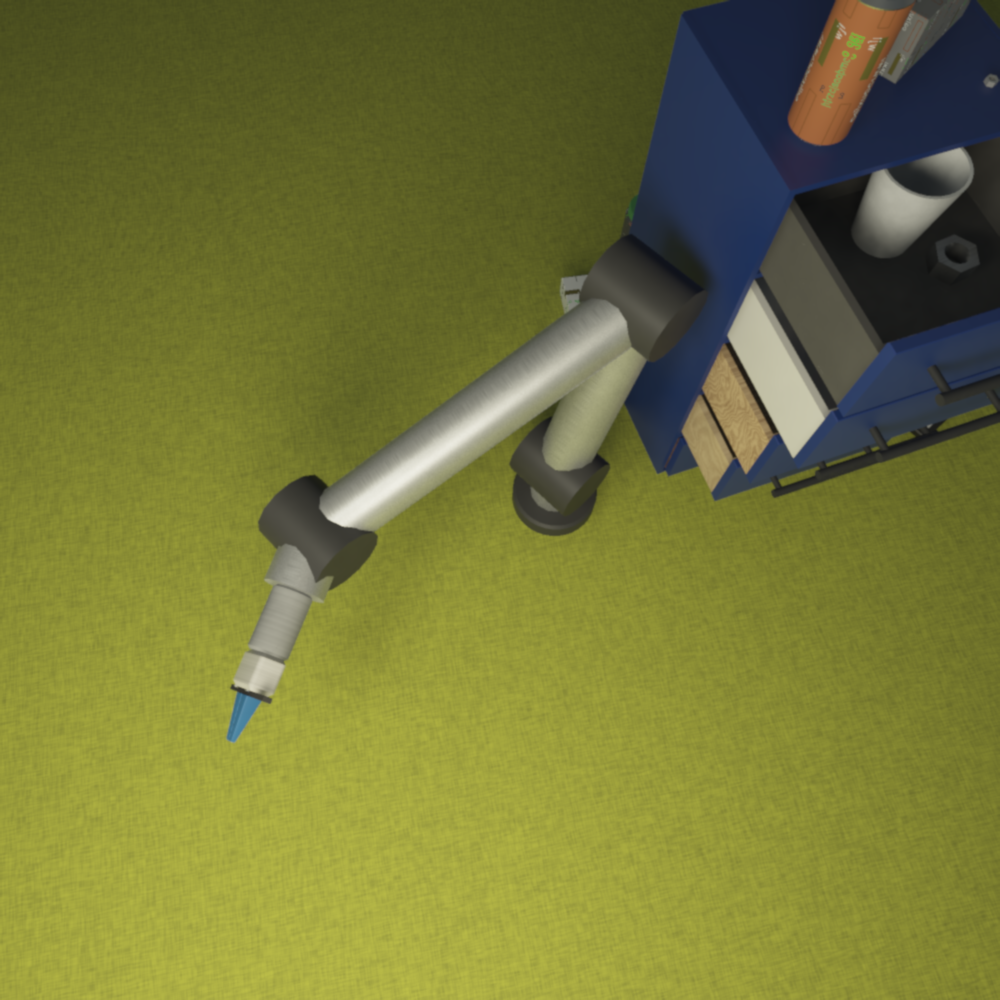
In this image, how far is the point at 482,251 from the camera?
1383 millimetres

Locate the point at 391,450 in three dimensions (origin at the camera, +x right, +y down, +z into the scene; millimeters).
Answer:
(-117, -53, 906)

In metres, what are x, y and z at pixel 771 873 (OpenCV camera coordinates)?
(0.334, 0.459, 1.032)

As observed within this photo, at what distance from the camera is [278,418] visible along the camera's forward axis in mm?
1258

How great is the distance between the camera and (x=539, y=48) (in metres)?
1.563

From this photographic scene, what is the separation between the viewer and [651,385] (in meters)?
1.145

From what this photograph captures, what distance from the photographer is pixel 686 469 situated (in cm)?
122.4

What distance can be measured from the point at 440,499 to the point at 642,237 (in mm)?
453

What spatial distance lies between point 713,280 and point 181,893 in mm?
939

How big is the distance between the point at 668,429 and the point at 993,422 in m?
0.407

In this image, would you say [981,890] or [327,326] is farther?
[327,326]

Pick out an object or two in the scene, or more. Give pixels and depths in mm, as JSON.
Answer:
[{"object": "cup", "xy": [905, 210], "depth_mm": 745}]

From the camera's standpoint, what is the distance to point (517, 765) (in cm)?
107.4

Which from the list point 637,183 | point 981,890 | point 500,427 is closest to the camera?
point 500,427

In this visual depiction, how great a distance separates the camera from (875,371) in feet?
2.243

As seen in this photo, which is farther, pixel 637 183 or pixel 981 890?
pixel 637 183

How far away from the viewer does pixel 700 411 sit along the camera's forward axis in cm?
104.7

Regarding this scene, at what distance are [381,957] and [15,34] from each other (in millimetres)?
1686
